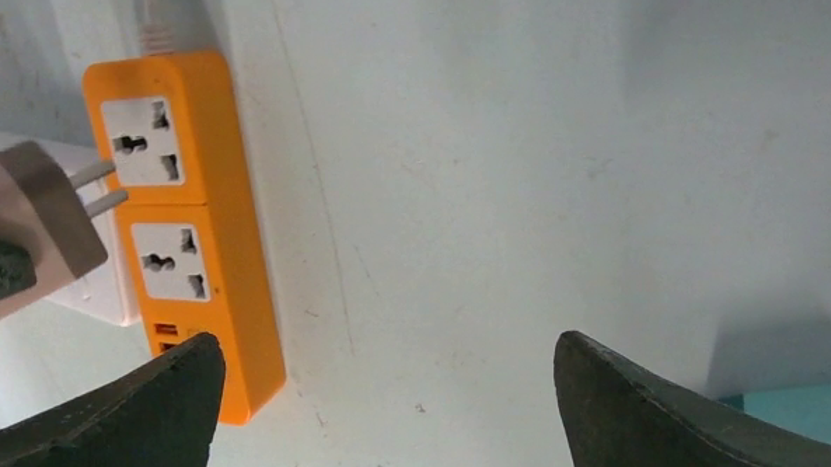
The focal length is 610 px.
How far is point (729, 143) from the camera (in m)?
0.169
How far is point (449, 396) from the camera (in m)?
0.249
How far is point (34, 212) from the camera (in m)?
0.174
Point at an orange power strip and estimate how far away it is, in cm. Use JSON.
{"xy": [159, 97], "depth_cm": 22.3}
